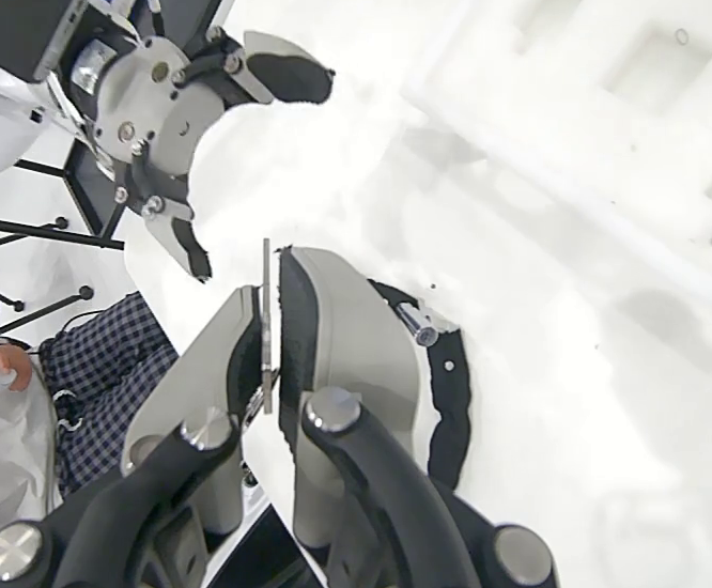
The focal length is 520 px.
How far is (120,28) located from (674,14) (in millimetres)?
353

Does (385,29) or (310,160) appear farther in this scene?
(310,160)

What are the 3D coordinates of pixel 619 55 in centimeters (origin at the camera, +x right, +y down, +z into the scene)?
(17.8, -16.2, 35.7)

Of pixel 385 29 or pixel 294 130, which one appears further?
pixel 294 130

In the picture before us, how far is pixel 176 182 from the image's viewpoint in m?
0.289

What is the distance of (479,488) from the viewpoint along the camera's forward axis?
1.381 ft

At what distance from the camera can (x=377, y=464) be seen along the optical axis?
0.258 feet

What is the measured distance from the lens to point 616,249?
38.0 centimetres

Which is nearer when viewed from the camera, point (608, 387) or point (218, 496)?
point (218, 496)

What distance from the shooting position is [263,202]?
0.588 m

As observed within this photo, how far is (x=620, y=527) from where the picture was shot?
1.195 feet

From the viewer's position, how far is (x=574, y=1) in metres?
0.375

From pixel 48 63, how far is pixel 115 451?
2.540ft

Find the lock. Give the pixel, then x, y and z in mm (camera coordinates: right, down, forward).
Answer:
[446,385], at (70, 74, 426)

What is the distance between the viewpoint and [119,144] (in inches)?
11.08

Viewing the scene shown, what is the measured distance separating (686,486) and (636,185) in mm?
196

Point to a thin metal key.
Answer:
(265, 316)

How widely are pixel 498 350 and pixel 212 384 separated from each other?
0.356 metres

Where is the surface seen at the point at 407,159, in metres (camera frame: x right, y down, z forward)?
(0.045, -0.124, 0.481)
